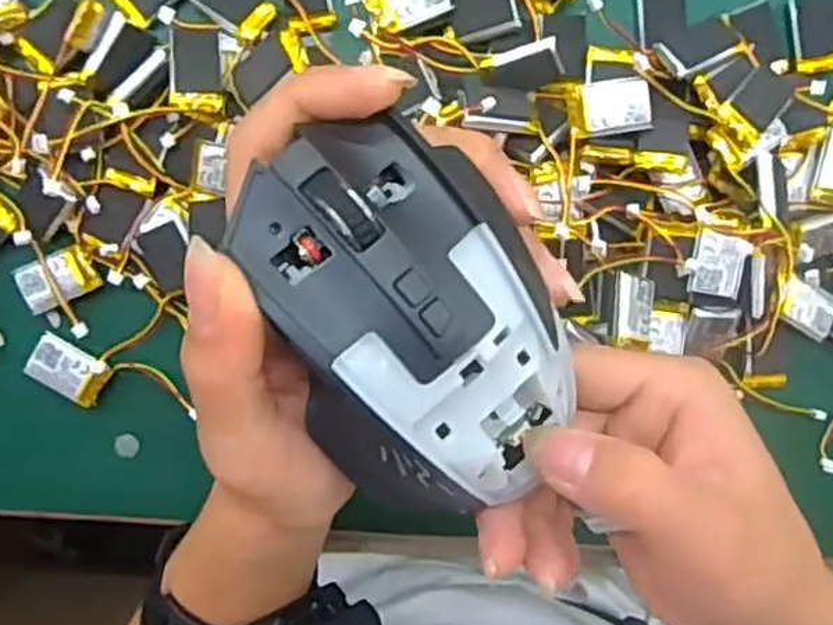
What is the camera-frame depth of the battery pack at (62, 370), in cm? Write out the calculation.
Edges: (31, 351), (101, 389)
Actual span parallel to the image plane: about 3.4 cm
Span in pixels = sqrt((101 - 31)^2 + (389 - 351)^2) = 80 px
Focal length: about 830 px
Distance = focal length * actual span / span in pixels = 830 * 3.4 / 80 = 35.3 cm
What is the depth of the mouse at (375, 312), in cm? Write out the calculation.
Edges: (313, 121), (497, 506)
Actual span parallel to the image plane: about 11.0 cm
Span in pixels = sqrt((497 - 313)^2 + (506 - 121)^2) = 427 px
Distance = focal length * actual span / span in pixels = 830 * 11.0 / 427 = 21.4 cm
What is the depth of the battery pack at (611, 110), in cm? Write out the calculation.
Edges: (580, 107), (651, 108)
Actual span parallel to the image plane: about 2.8 cm
Span in pixels = sqrt((651 - 580)^2 + (108 - 107)^2) = 71 px
Distance = focal length * actual span / span in pixels = 830 * 2.8 / 71 = 32.7 cm
